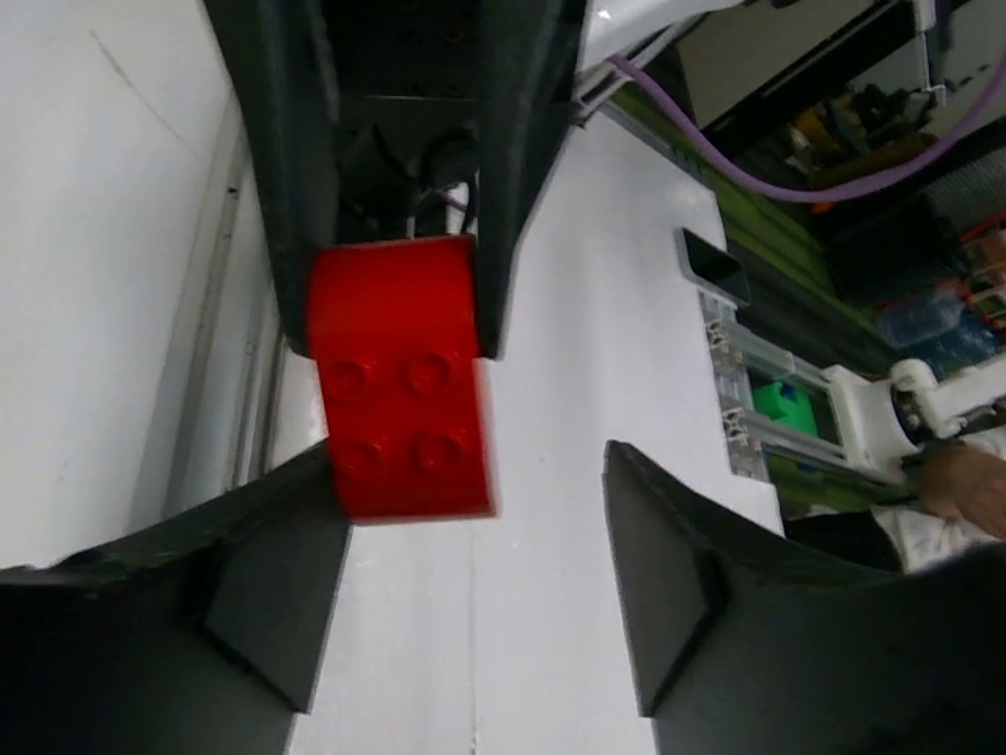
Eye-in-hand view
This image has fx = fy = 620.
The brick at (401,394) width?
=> roughly 3.0 cm
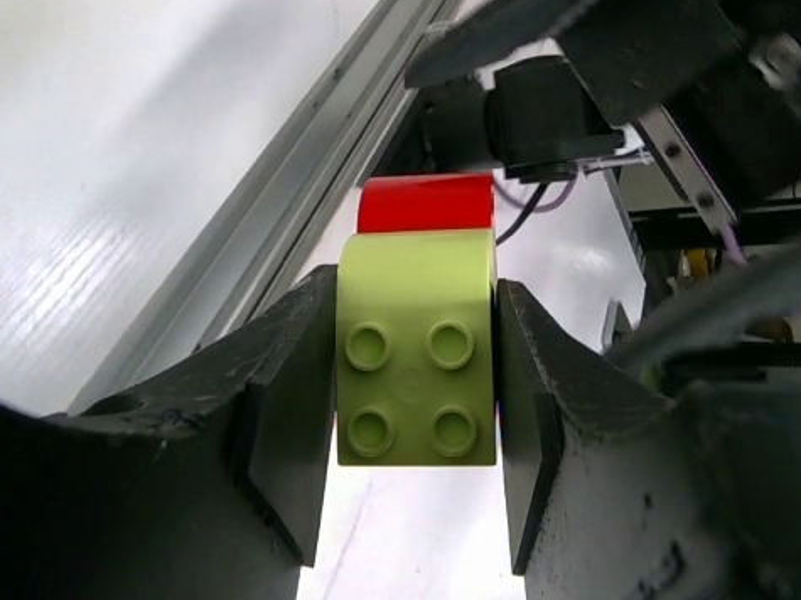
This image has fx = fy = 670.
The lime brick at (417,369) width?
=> roughly 3.1 cm
